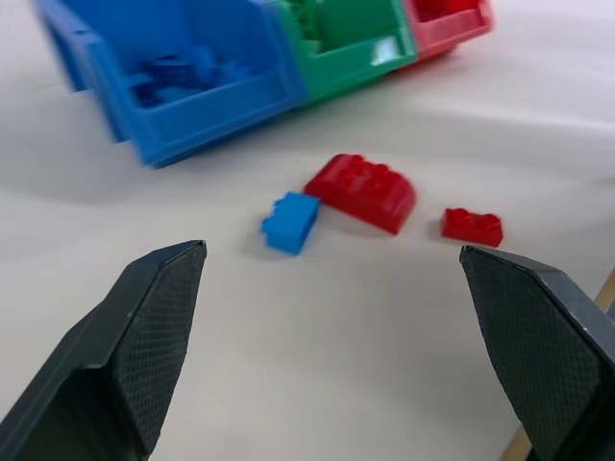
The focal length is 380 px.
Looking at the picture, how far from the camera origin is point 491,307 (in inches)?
3.43

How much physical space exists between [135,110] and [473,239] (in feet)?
0.668

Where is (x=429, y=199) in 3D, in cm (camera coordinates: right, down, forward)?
(7.7, -2.1, 23.9)

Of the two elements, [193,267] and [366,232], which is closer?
[193,267]

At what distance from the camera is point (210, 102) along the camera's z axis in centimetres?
22.6

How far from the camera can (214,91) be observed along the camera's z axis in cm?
22.7

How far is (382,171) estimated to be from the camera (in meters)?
0.224

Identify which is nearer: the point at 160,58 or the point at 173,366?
the point at 173,366

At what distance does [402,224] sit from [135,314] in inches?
6.95

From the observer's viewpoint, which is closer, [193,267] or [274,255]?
[193,267]

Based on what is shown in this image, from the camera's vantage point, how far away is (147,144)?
0.713ft

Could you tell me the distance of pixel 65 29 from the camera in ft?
0.719

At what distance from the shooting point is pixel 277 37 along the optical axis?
0.822 ft

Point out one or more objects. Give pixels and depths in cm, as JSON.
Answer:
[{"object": "small red block", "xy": [472, 226], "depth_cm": 21.1}, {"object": "large red block", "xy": [363, 191], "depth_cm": 21.7}]

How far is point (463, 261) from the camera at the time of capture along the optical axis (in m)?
0.102

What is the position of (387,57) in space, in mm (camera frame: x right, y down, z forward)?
(65, -141, 304)

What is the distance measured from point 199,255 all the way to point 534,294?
7.5 centimetres
